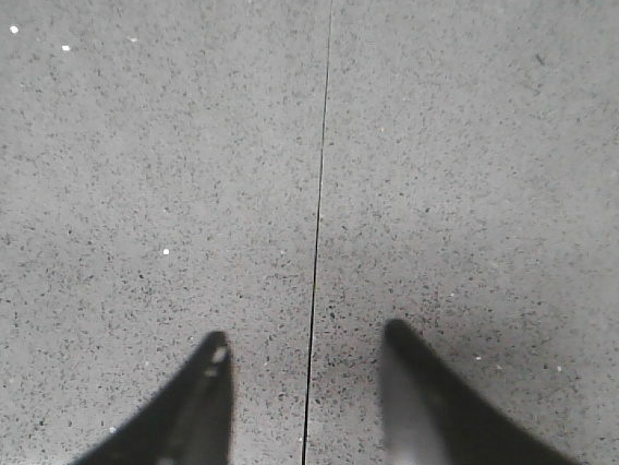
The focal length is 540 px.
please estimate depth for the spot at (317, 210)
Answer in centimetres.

38.9 centimetres.

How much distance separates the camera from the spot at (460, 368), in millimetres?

359 millimetres.

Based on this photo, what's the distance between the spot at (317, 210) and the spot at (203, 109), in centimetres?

12.0 centimetres.

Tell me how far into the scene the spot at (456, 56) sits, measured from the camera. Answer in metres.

0.433 metres.

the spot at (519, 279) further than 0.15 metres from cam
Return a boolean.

True

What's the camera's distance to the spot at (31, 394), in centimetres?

34.6 centimetres.

